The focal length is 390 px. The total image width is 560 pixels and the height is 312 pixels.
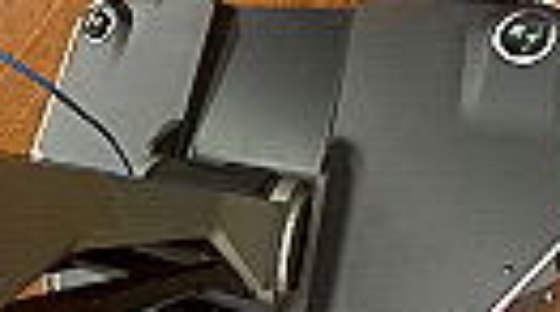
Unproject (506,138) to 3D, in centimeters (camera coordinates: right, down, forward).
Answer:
(22.3, -1.7, 37.9)

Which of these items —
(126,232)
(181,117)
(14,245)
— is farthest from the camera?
(181,117)

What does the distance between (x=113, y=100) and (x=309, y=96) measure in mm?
265

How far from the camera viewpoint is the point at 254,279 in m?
0.307

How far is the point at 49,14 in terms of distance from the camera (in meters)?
0.967

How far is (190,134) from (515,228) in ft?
1.230

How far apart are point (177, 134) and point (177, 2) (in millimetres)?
195

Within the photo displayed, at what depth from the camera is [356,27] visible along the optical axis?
447mm

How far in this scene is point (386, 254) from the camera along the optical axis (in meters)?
0.378

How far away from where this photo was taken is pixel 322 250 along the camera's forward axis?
1.277 ft

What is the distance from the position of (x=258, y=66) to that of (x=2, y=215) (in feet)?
1.362

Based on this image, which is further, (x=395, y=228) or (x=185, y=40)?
(x=185, y=40)

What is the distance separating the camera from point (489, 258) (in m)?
0.358

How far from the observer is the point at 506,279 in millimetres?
350

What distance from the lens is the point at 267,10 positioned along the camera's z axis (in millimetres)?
542

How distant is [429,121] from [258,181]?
0.627 ft

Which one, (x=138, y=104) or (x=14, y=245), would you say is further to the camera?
(x=138, y=104)

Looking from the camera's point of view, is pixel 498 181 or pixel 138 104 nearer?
pixel 498 181

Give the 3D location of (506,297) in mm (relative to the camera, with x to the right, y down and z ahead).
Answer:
(206, 129, 347)

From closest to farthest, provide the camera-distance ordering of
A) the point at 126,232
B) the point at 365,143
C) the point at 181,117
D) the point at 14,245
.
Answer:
the point at 14,245 < the point at 126,232 < the point at 365,143 < the point at 181,117

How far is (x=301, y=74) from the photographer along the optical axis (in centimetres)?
49.1

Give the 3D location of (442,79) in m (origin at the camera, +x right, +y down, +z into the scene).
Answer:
(0.171, -0.081, 0.408)

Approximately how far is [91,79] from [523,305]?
1.909 ft
